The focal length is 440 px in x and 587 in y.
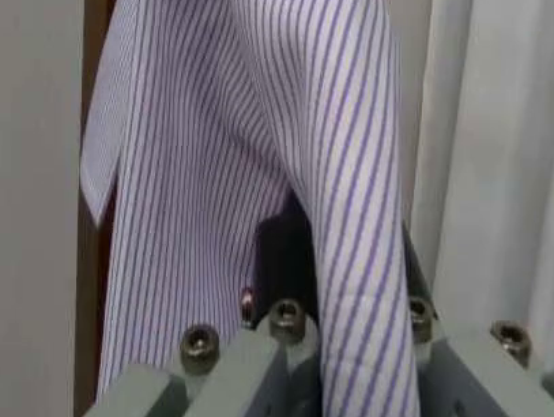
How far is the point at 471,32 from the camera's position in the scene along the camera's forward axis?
469 mm

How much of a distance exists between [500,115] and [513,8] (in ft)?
0.259

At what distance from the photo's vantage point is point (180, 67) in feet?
0.504

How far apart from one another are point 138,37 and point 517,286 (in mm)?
432

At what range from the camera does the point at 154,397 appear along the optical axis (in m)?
0.078

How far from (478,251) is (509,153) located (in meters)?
0.084

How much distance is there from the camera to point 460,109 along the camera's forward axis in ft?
1.581

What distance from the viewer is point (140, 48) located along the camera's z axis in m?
0.150

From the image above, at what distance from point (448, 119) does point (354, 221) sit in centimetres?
44.7

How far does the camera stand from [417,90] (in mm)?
527

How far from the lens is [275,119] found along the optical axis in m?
0.122

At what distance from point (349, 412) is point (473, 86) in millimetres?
448

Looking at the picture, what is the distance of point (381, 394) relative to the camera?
88mm

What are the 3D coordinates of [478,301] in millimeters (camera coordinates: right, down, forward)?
(219, 76, 476)

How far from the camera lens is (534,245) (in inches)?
17.20

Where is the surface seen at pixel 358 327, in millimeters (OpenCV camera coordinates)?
(17, 18, 91)

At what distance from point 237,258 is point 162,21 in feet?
0.217

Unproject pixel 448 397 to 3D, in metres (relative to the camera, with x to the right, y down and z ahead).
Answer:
(0.034, 0.028, 0.086)
